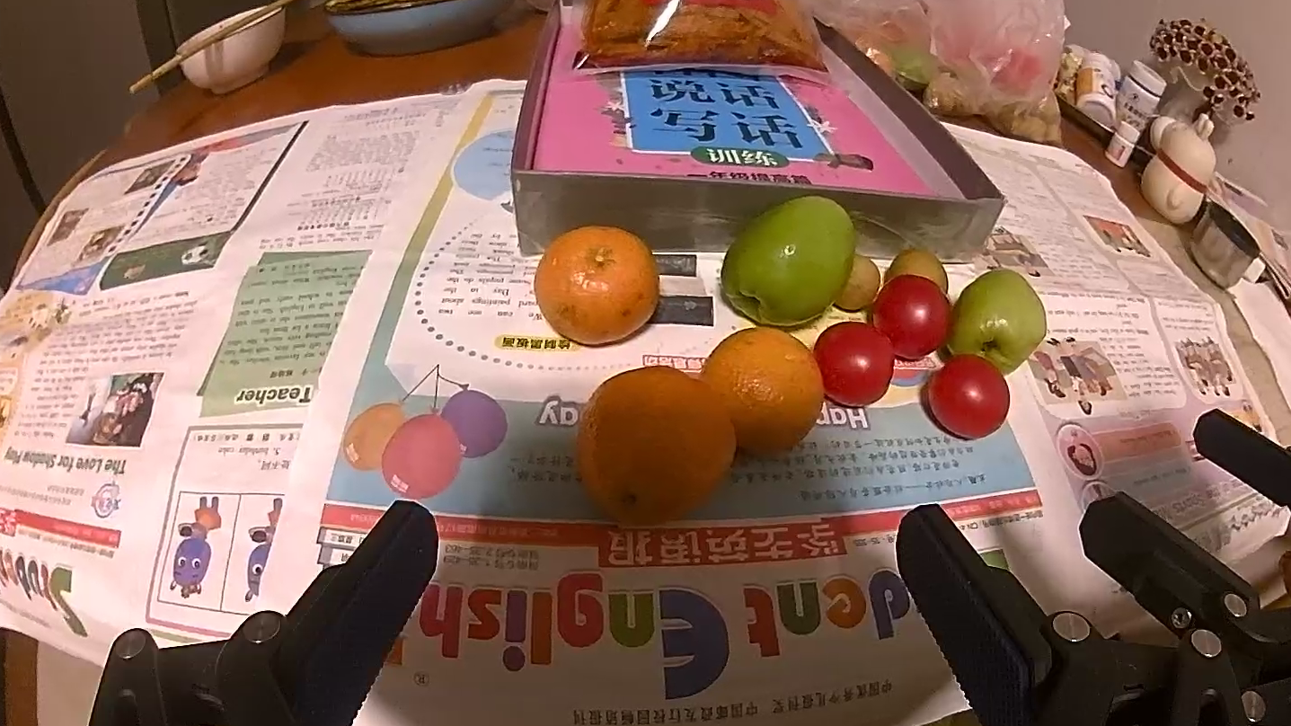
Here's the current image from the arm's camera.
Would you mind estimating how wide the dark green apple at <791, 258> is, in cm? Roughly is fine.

4 cm.

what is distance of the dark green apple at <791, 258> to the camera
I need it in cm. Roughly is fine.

18 cm.

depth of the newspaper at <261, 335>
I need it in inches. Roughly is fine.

7 in.

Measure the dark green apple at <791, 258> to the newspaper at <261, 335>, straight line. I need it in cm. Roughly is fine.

21 cm.

